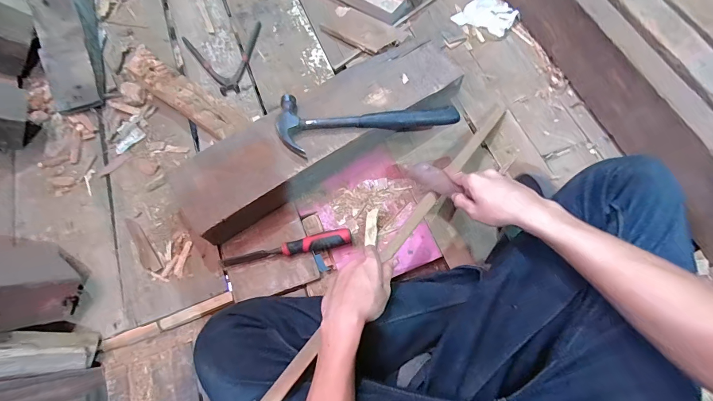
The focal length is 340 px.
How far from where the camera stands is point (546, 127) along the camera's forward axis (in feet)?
2.351

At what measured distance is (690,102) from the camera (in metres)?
0.583

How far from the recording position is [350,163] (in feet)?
2.328

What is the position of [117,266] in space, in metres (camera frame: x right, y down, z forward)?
(-0.452, 0.124, 0.646)

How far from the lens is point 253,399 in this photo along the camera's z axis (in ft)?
1.281

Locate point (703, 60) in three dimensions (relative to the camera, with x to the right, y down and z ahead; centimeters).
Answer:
(61.9, -25.0, 61.0)

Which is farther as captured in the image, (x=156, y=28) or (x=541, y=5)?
(x=156, y=28)

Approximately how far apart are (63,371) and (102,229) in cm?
25.7

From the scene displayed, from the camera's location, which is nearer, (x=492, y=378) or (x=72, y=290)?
(x=492, y=378)

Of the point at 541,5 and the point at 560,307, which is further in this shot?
the point at 541,5

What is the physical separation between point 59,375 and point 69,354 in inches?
1.23

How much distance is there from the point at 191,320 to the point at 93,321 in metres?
0.178

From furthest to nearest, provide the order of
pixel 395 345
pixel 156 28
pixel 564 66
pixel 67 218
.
pixel 156 28
pixel 564 66
pixel 67 218
pixel 395 345

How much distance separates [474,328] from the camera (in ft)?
1.492

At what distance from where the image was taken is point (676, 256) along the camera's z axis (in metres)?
0.390

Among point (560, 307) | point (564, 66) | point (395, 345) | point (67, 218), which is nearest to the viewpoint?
point (560, 307)

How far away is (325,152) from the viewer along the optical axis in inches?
24.09

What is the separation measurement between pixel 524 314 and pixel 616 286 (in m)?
0.121

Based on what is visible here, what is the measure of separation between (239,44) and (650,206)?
865 mm

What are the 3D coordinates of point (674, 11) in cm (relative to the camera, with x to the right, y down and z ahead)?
(61.9, -36.8, 66.6)

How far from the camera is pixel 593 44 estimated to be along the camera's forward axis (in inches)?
26.66

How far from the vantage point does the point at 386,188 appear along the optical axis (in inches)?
26.78

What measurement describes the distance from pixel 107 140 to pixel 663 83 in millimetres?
1097
